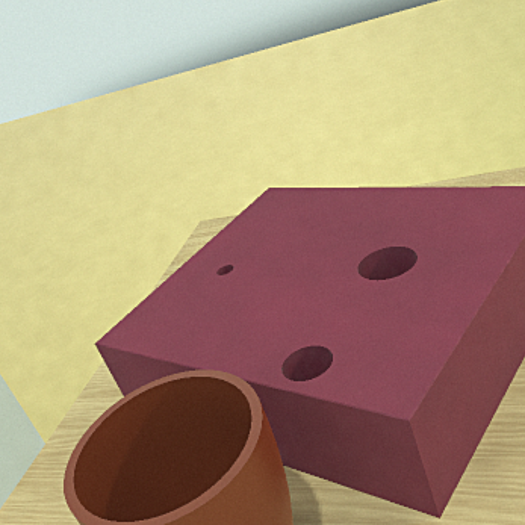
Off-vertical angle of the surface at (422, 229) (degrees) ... 90°
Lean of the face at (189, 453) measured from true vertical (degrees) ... 8°
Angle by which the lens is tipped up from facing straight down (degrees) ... 62°
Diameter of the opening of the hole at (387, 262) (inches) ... 1.1 inches
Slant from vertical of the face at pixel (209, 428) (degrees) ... 5°
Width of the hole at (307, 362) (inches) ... 0.9 inches
